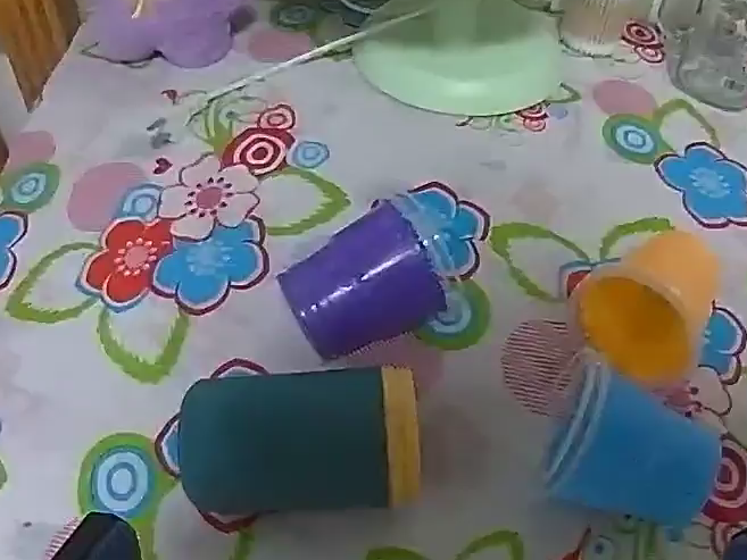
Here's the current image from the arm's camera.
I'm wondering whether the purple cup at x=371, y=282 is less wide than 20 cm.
yes
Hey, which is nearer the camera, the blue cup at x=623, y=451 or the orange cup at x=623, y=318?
the blue cup
